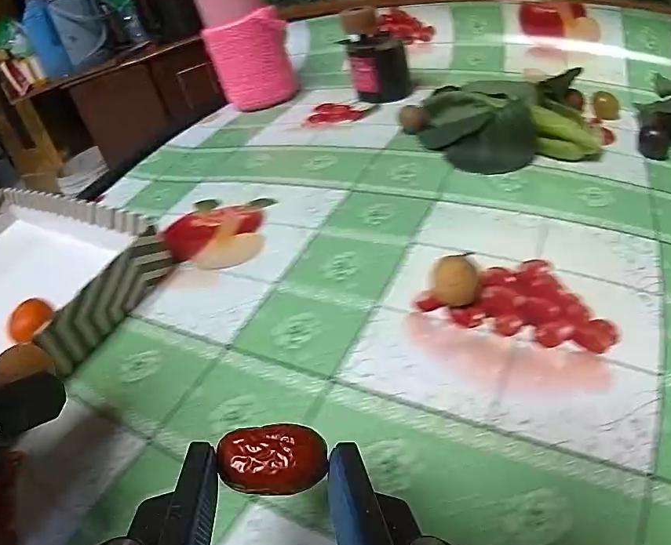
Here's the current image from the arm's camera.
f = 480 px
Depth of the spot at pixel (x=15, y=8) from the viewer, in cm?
Depth: 150.6 centimeters.

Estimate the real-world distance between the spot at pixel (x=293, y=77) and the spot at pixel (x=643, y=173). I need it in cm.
Estimated: 35.8 centimeters.

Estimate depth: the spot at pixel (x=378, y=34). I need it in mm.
The depth is 429 millimeters.

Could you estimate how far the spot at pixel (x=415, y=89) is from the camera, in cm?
Around 46.0 centimeters.

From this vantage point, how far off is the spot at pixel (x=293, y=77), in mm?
It's roughly 493 millimeters from the lens.

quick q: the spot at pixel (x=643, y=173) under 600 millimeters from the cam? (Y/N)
Y

